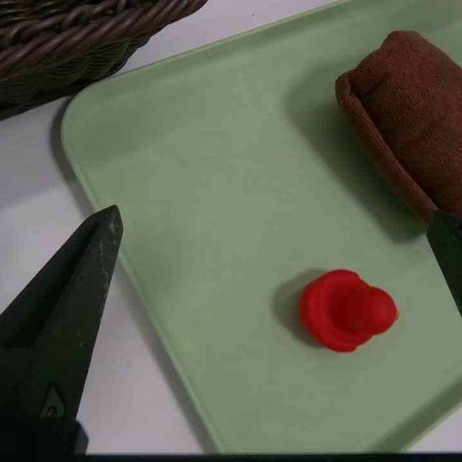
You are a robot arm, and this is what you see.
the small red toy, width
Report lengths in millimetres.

44 mm

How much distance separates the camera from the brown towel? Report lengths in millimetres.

230 mm

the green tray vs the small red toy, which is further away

the green tray

